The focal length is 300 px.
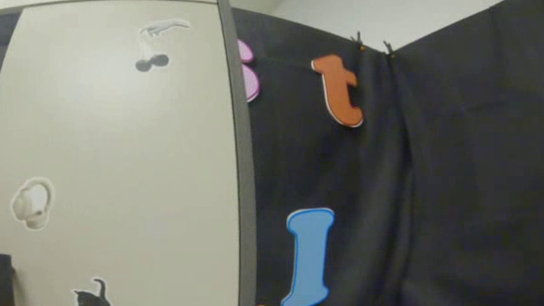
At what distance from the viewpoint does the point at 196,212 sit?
26.0 centimetres

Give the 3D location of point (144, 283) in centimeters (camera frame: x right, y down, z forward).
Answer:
(-10.6, 13.1, 22.0)

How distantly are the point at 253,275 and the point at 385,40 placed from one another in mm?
1439

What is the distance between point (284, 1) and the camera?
215.2cm

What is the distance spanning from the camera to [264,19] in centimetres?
90.4

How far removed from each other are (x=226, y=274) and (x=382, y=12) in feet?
5.24

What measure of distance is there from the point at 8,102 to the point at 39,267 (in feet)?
0.62

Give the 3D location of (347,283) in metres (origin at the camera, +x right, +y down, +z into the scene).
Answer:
(0.254, 0.419, 0.807)

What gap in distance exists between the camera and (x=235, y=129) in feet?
0.99

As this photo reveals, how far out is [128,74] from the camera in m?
0.27

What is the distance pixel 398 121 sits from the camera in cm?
101.1

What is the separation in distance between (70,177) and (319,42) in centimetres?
96.4

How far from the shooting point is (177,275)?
0.773 ft

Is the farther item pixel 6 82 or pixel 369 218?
pixel 369 218

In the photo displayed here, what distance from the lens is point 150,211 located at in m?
0.24

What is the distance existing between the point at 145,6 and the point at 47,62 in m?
0.15

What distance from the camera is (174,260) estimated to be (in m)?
0.24

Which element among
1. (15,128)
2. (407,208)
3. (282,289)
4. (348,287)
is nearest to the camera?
(15,128)

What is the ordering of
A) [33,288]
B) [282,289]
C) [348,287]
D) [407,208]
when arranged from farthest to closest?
[407,208]
[348,287]
[282,289]
[33,288]

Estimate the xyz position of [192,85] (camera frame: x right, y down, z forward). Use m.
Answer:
(-0.079, -0.081, 0.298)

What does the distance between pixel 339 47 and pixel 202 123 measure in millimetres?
903

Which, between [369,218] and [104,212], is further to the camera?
[369,218]
